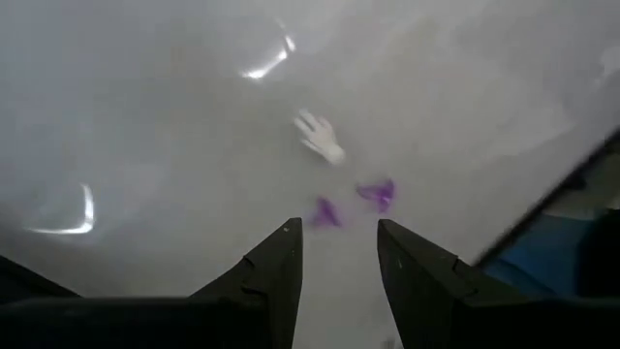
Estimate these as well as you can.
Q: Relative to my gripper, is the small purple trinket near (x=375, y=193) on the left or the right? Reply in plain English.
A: From the hand's current position, the small purple trinket near (x=375, y=193) is to the right.
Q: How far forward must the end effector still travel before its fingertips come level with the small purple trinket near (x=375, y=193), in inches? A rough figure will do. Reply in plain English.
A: The small purple trinket near (x=375, y=193) lies ahead of the gripper tips, along the gripper axis, by 4 inches.
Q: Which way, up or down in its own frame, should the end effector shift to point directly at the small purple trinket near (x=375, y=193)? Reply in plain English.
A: For pointing at the small purple trinket near (x=375, y=193), the required vertical shift in the gripper frame is down.
